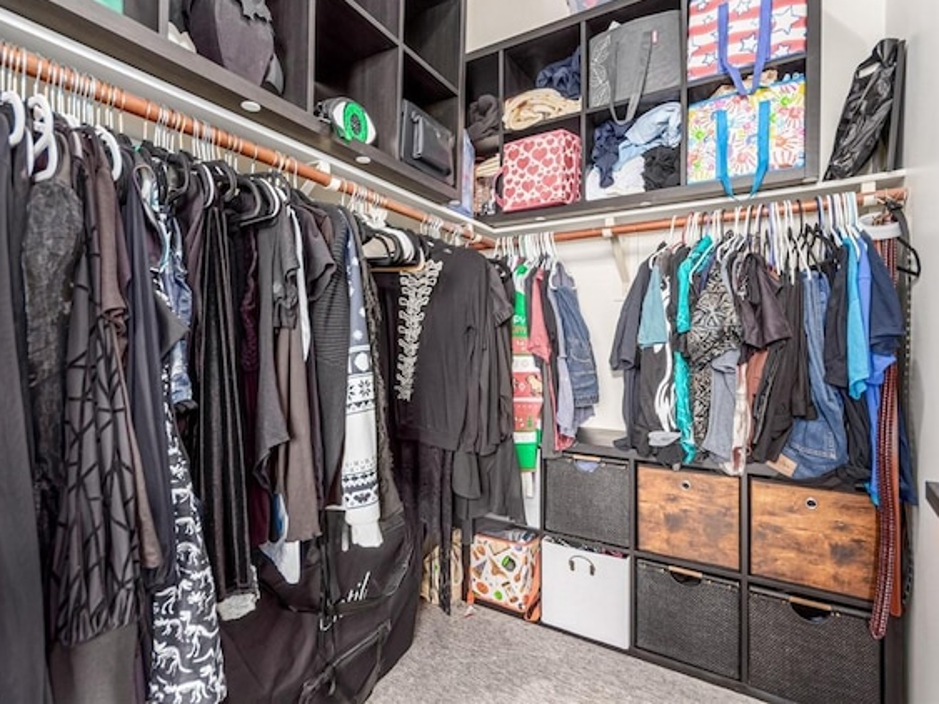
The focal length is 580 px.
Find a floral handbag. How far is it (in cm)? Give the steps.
Pixel: (746, 134)
Opposite edges: (687, 160), (803, 109)
Span in the image = √((803 − 687)² + (160 − 109)²) = 127 px
True span ≈ 36.3 cm
Depth = focal length × true span / span in the image = 580 × 36.3 / 127 = 165.8 cm
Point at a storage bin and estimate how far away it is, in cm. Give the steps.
Pixel: (813, 538)
Opposite edges: (751, 511), (874, 563)
Span in the image = √((874 − 751)² + (563 − 511)²) = 134 px
True span ≈ 36.7 cm
Depth = focal length × true span / span in the image = 580 × 36.7 / 134 = 158.9 cm
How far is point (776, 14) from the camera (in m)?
1.62
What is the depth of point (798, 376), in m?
1.56
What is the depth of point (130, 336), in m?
0.86
